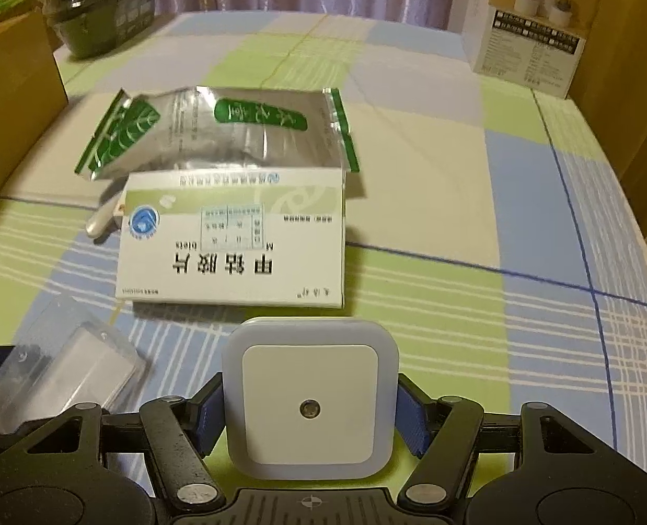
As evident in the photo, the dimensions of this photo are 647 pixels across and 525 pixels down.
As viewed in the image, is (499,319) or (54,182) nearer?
(499,319)

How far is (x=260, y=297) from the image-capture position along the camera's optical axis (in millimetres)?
189

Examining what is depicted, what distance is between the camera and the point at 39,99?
0.998 feet

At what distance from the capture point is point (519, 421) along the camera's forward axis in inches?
3.21

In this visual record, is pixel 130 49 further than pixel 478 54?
Yes

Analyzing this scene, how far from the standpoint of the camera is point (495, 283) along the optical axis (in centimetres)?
22.7

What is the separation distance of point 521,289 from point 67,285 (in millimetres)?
293

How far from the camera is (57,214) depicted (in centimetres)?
25.3

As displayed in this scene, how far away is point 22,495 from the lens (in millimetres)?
42

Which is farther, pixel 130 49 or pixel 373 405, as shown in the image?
pixel 130 49

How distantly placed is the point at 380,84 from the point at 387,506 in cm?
39.6

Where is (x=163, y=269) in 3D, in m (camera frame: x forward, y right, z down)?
(0.190, -0.083, 0.003)

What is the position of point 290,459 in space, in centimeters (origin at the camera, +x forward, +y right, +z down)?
(11.8, -1.1, 6.5)

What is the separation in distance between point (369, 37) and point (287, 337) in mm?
479

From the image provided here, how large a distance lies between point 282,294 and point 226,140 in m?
0.11

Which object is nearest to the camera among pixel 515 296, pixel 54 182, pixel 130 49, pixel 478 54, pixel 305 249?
pixel 305 249

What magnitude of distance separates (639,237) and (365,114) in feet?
0.91

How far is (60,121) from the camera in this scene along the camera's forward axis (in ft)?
1.11

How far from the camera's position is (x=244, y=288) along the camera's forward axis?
0.19m

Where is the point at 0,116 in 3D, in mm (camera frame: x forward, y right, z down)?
(251, -297, -144)

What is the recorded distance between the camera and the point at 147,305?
209 mm

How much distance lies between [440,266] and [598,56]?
569mm

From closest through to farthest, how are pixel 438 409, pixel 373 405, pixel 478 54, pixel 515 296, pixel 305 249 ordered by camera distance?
pixel 438 409, pixel 373 405, pixel 305 249, pixel 515 296, pixel 478 54
